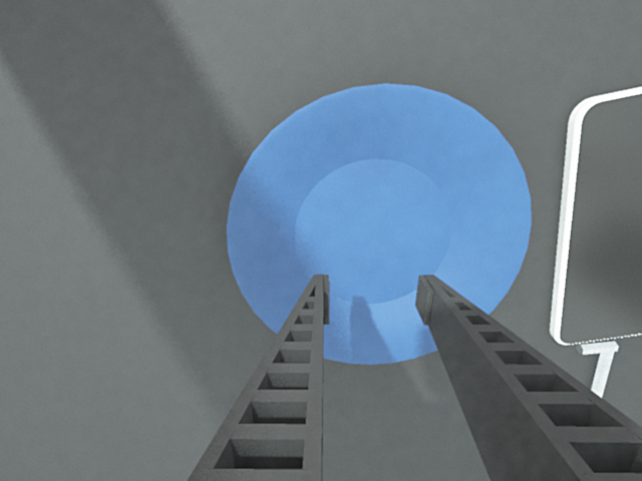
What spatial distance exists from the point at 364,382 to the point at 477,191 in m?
0.162

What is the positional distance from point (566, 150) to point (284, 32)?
164 mm

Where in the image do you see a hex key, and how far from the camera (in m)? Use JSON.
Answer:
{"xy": [601, 363], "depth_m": 0.232}

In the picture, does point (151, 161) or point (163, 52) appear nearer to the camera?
point (163, 52)

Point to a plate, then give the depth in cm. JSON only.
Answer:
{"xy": [378, 215], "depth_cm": 19.2}

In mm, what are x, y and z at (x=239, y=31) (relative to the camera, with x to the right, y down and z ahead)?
(-40, -104, 159)

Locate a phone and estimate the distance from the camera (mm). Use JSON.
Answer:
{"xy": [601, 222], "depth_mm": 187}

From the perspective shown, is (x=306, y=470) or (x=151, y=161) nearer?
(x=306, y=470)

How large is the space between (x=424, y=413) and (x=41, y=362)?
0.985 ft

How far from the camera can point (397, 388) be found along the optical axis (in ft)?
0.821

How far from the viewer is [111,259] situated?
20.9 cm

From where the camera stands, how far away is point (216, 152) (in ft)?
0.598

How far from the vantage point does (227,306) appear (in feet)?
0.730

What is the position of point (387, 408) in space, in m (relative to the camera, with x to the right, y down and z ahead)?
(0.054, 0.135, 0.259)

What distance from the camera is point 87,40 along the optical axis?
162 mm

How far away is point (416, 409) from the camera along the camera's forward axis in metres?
0.259

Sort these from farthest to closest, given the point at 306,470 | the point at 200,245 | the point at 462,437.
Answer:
the point at 462,437, the point at 200,245, the point at 306,470

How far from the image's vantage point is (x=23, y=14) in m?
0.158

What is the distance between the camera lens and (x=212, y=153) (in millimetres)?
183
